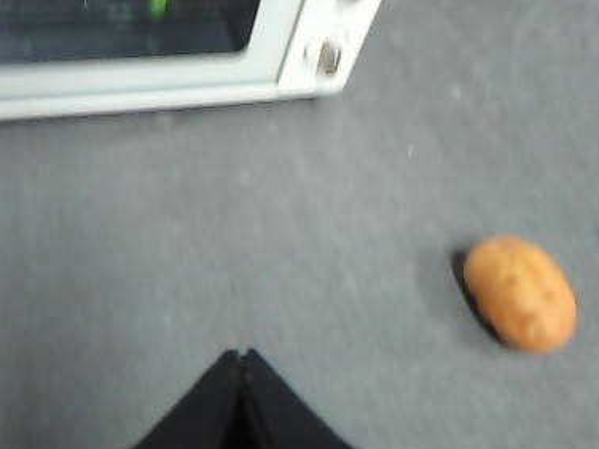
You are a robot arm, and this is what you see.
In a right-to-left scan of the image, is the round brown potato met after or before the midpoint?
Before.
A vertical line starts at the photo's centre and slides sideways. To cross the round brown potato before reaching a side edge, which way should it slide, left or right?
Right.
